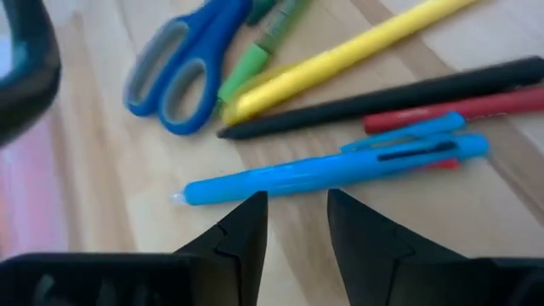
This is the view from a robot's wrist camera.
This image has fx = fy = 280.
1. Fingertips to the blue pen near (365, 162): how far? Tell me briefly.
3.1 centimeters in a straight line.
2. Fingertips to the scissors: how far? Tell me briefly.
12.3 centimeters in a straight line.
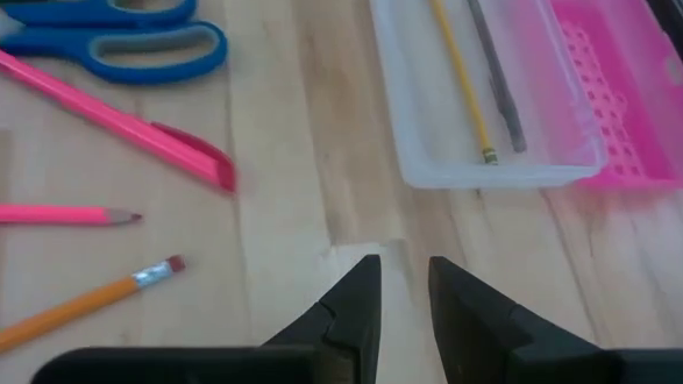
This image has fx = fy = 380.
3. Fingertips to the orange pencil near (91, 301): how far? Tell me briefly.
13.5 centimeters in a straight line.
4. Fingertips to the thin grey pencil near (504, 101): how far? Tell me briefly.
20.7 centimeters in a straight line.
